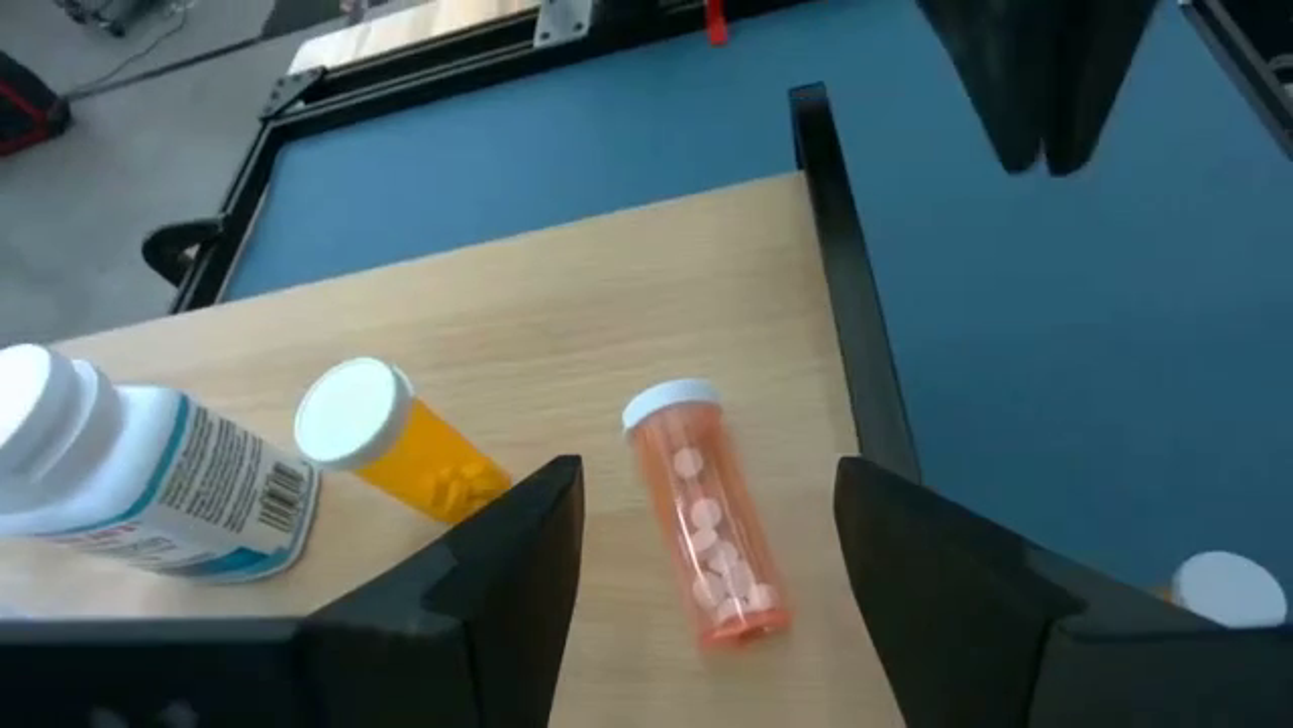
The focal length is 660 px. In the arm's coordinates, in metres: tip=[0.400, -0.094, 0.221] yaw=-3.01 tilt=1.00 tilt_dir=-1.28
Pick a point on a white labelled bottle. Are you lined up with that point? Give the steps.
White labelled bottle: at (140, 466)
Going straight down, the gripper lands at: (751, 581)
Offset right in the image ≈ -0.135 m
Offset up in the image ≈ 0.022 m
Image right, in the arm's axes = (cos(yaw), sin(yaw)) = (cos(-3.01), sin(-3.01)) = (-0.991, -0.131)
Image up, in the arm's axes = (-sin(yaw), cos(yaw)) = (0.131, -0.991)
Move = offset right × image right + offset up × image up = -0.135 × (-0.991, -0.131) + 0.022 × (0.131, -0.991) = (0.137, -0.004) m
New position = tip + move = (0.400, -0.094) + (0.137, -0.004) = (0.537, -0.098) m
Distance to move = √(0.137² + (-0.004)²) = 0.137 m
Lined up (within 0.02 m)? 0.137 ≥ 0.02, so no
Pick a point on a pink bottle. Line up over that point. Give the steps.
Pink bottle: at (706, 530)
Going straight down, the gripper lands at: (751, 581)
Offset right in the image ≈ -0.010 m
Offset up in the image ≈ 0.014 m
Image right, in the arm's axes = (cos(yaw), sin(yaw)) = (cos(-3.01), sin(-3.01)) = (-0.991, -0.131)
Image up, in the arm's axes = (-sin(yaw), cos(yaw)) = (0.131, -0.991)
Move = offset right × image right + offset up × image up = -0.010 × (-0.991, -0.131) + 0.014 × (0.131, -0.991) = (0.012, -0.013) m
New position = tip + move = (0.400, -0.094) + (0.012, -0.013) = (0.412, -0.107) m
Distance to move = √(0.012² + (-0.013)²) = 0.018 m
Lined up to begin with (within 0.02 m)? 0.018 < 0.02, so yes
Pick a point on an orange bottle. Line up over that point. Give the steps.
Orange bottle: at (394, 437)
Going straight down, the gripper lands at: (751, 581)
Offset right in the image ≈ -0.068 m
Offset up in the image ≈ 0.021 m
Image right, in the arm's axes = (cos(yaw), sin(yaw)) = (cos(-3.01), sin(-3.01)) = (-0.991, -0.131)
Image up, in the arm's axes = (-sin(yaw), cos(yaw)) = (0.131, -0.991)
Move = offset right × image right + offset up × image up = -0.068 × (-0.991, -0.131) + 0.021 × (0.131, -0.991) = (0.070, -0.012) m
New position = tip + move = (0.400, -0.094) + (0.070, -0.012) = (0.470, -0.106) m
Distance to move = √(0.070² + (-0.012)²) = 0.071 m
Lined up to begin with (within 0.02 m)? 0.071 ≥ 0.02, so no
